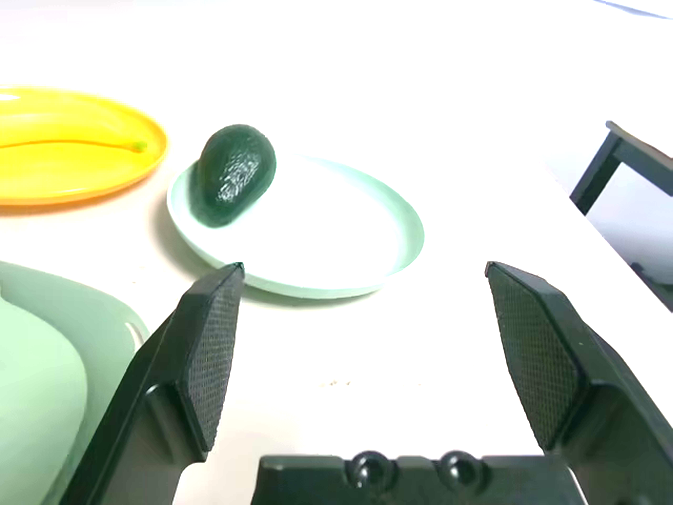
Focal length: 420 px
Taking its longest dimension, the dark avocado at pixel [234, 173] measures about 75 mm.
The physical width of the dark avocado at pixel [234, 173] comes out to 51 mm.
